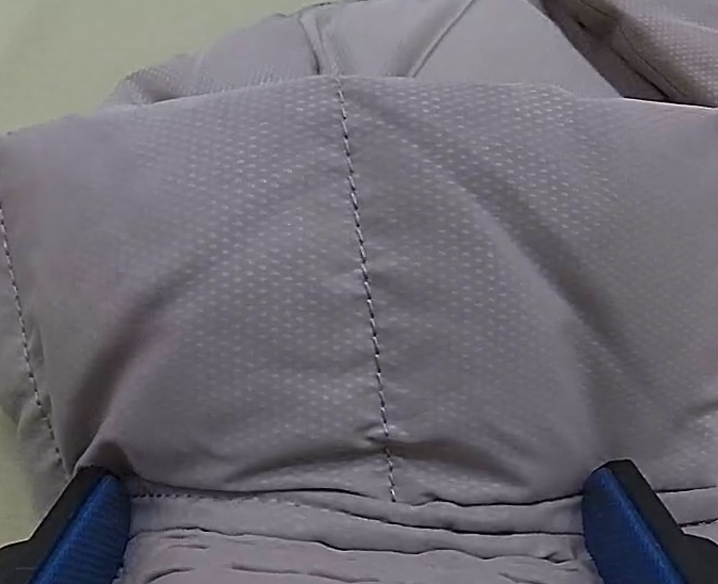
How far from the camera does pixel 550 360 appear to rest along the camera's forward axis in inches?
4.02

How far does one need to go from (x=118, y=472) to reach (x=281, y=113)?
0.216 feet

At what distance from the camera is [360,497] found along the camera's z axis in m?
0.102

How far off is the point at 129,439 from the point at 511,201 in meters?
0.073

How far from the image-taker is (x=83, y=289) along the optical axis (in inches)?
4.05

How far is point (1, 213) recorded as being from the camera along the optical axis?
0.359 feet

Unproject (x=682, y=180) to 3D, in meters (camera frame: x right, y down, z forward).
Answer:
(0.056, -0.020, 0.103)

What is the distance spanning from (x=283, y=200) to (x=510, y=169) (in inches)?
1.41

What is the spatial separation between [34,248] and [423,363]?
2.80 inches

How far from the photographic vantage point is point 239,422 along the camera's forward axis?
10.1cm

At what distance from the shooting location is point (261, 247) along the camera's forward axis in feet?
0.327

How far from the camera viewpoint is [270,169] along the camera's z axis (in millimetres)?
101

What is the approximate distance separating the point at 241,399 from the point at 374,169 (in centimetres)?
4.1

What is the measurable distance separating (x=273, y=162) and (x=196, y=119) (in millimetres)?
16

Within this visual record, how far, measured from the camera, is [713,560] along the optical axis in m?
0.074

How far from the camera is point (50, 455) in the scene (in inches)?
4.42

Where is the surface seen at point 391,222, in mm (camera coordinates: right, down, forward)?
(5, -11, 100)

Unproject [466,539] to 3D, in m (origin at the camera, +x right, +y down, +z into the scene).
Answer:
(0.017, 0.040, 0.099)
